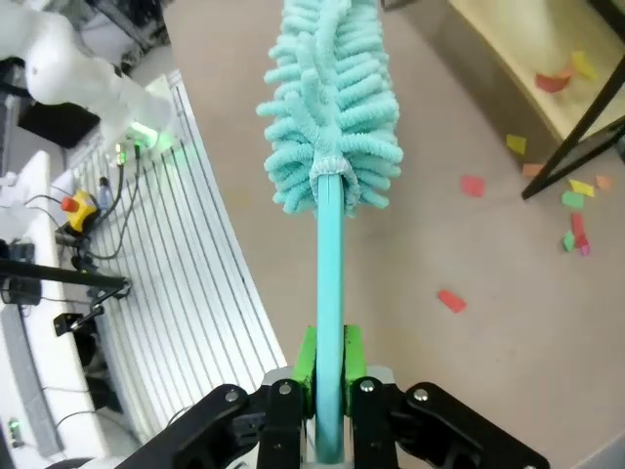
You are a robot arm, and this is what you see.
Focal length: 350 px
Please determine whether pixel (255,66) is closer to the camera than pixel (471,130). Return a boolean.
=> false
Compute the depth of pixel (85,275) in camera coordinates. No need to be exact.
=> 52 cm
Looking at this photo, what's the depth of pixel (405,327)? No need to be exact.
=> 43 cm
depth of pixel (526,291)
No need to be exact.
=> 40 cm
